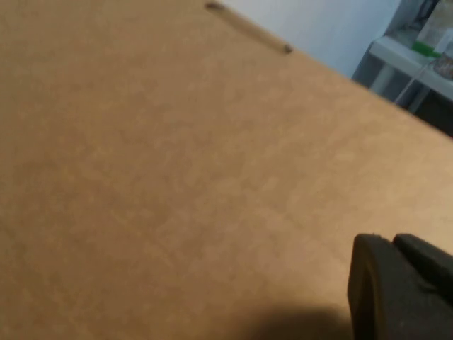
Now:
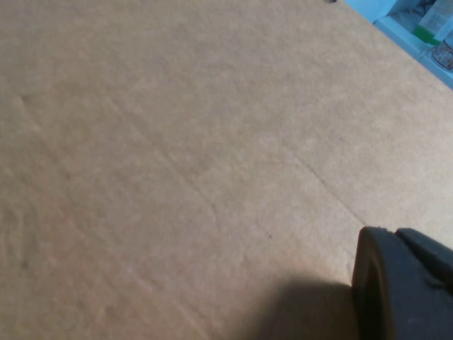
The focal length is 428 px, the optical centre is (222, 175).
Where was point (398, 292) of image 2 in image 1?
on the gripper
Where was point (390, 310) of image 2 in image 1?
on the gripper
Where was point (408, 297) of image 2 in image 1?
on the gripper
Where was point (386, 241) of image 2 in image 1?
on the gripper
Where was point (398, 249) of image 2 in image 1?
on the gripper
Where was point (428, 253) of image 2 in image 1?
on the gripper
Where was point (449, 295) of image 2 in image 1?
on the gripper
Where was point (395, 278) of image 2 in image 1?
on the gripper
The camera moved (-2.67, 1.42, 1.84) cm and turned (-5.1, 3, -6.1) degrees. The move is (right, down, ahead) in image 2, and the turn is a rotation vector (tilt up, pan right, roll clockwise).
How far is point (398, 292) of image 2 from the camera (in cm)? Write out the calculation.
In image 1: it moves with the camera, so can't triangulate
Depth ≈ 8.4 cm
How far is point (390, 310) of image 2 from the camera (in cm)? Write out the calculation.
In image 1: it moves with the camera, so can't triangulate
Depth ≈ 7.8 cm
